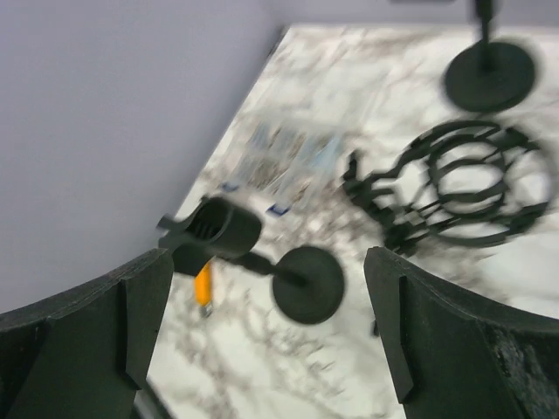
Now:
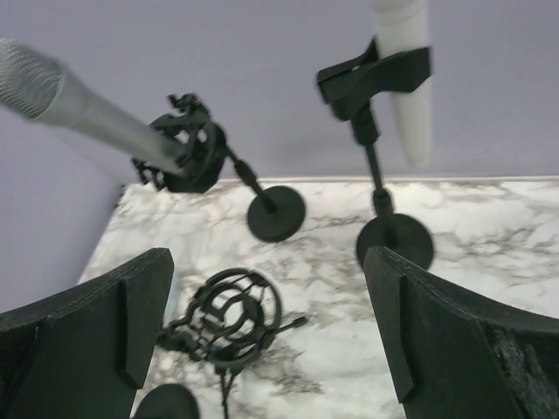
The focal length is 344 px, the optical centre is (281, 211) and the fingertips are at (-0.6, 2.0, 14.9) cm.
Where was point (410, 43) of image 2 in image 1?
out of view
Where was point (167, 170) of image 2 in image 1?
out of view
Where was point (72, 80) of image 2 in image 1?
out of view
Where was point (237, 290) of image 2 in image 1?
[486, 146]
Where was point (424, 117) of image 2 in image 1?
out of view
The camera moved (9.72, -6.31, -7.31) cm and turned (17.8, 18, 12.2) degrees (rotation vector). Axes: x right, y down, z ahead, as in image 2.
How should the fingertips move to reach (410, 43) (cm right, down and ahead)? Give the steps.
In image 1: out of view, so can't triangulate
Depth by eye ≈ 23.3 cm
Right of the camera ≈ 8.9 cm
Down from the camera ≈ -11.5 cm
Offset = (right, down, depth) − fingertips = (8.9, -11.5, 23.3) − (-0.6, 2.0, 14.9) = (9.5, -13.5, 8.4) cm
Would the fingertips close on that exact spot? no
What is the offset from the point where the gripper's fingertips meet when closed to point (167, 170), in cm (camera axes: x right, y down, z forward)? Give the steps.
In image 1: out of view, so can't triangulate
Depth by eye ≈ 36.6 cm
Right of the camera ≈ -12.3 cm
Down from the camera ≈ -4.4 cm
Offset = (right, down, depth) − fingertips = (-12.3, -4.4, 36.6) − (-0.6, 2.0, 14.9) = (-11.7, -6.4, 21.7) cm
Would the fingertips close on that exact spot? no
